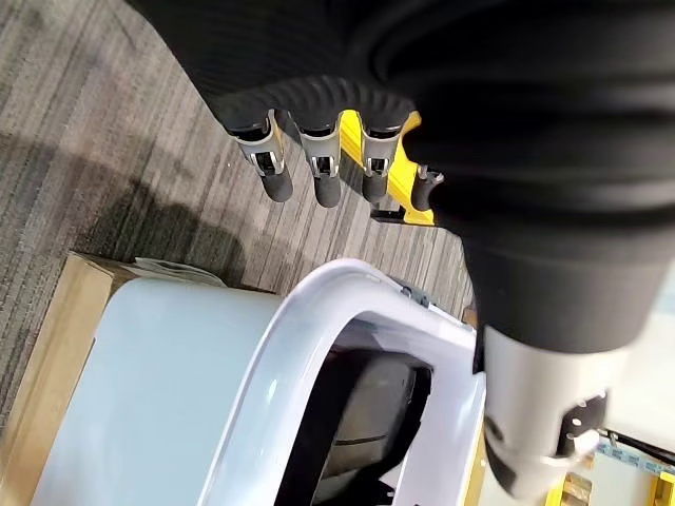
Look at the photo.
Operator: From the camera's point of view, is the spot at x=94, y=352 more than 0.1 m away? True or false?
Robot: True.
